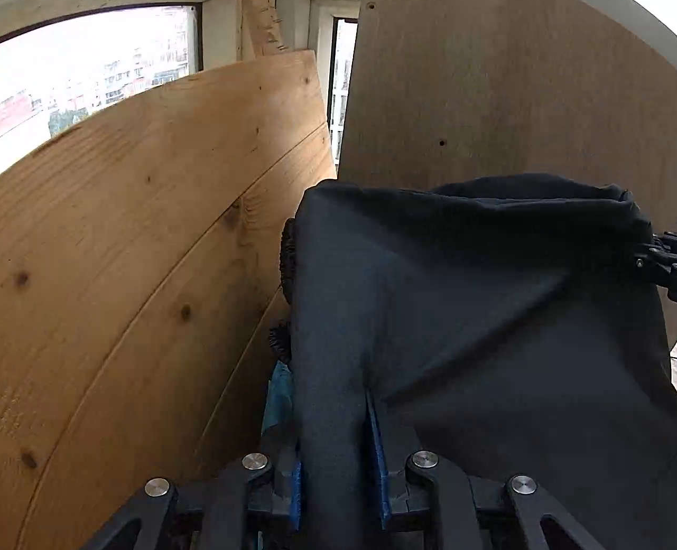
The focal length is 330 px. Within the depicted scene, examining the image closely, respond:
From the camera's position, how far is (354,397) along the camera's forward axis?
0.10m

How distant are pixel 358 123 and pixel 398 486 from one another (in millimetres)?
254

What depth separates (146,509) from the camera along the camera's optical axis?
49 millimetres

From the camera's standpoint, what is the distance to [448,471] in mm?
63

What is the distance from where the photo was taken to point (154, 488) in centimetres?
5.5

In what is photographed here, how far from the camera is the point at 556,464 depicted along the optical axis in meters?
0.10

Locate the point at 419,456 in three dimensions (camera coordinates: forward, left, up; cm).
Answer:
(6.9, -2.0, -4.4)

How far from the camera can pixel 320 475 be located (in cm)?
7.8

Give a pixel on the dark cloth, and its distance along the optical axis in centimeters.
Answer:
(478, 324), 13.4 centimeters

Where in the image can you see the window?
[28,92]

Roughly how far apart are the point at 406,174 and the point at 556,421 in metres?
0.22

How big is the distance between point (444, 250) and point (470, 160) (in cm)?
15.3

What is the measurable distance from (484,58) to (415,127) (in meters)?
0.09

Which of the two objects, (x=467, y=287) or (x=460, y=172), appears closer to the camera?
(x=467, y=287)

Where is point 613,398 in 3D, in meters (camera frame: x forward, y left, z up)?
(0.115, -0.144, -0.059)

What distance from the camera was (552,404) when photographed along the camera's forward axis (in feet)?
0.38

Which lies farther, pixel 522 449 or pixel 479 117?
pixel 479 117

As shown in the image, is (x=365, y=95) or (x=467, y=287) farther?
(x=365, y=95)

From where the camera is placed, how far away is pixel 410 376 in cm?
12.1
